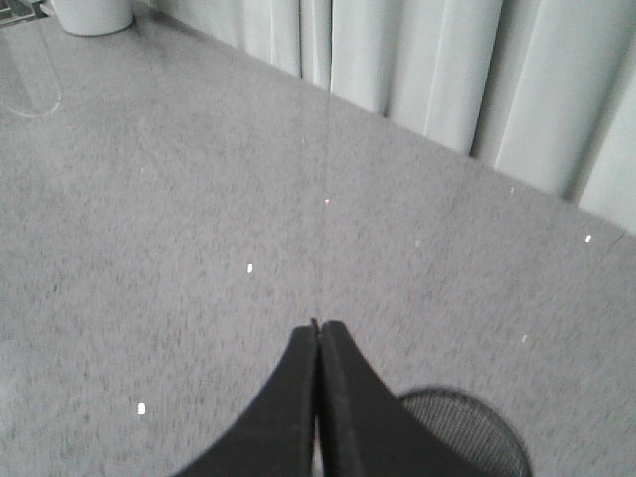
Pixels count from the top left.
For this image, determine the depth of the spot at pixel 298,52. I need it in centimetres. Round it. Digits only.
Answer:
83
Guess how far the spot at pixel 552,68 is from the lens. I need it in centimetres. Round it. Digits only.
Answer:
54
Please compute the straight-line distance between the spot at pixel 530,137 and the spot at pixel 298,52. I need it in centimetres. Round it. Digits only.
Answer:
42
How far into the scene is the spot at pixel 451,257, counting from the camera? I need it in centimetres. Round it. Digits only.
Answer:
53
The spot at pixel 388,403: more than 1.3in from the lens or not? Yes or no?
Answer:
yes
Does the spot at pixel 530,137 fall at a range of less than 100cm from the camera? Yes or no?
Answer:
yes
